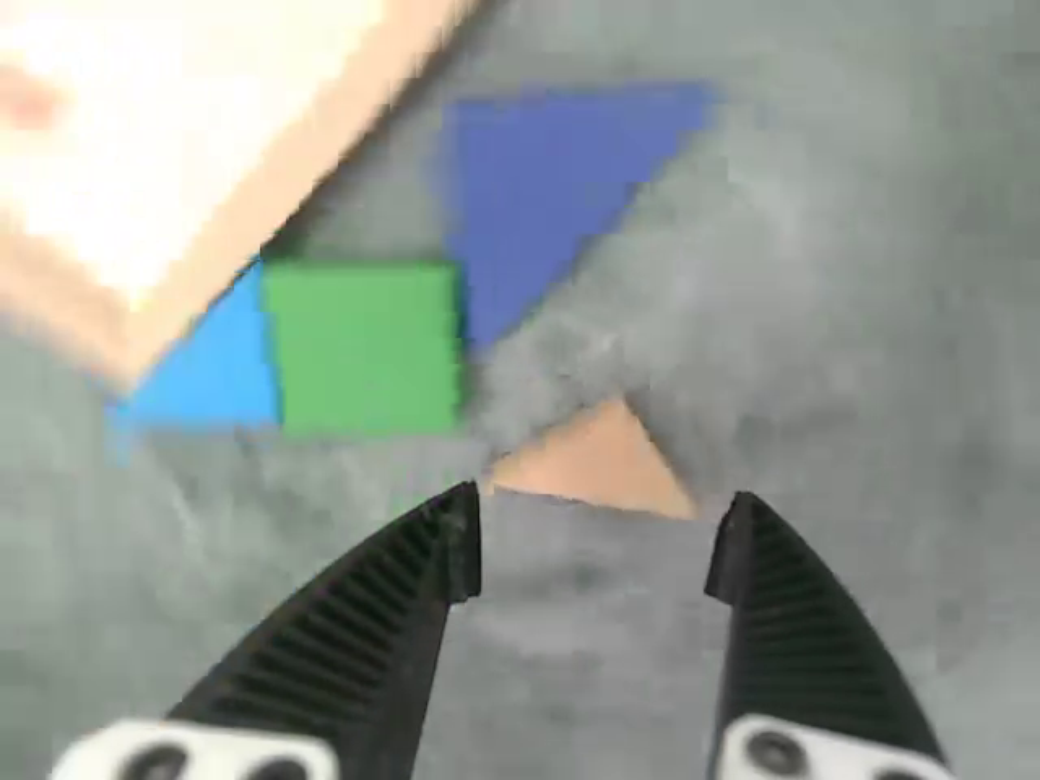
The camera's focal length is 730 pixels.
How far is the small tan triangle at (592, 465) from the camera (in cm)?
16.1
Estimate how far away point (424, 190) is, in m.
0.141
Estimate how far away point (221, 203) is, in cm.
13.4
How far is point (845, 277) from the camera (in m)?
0.152
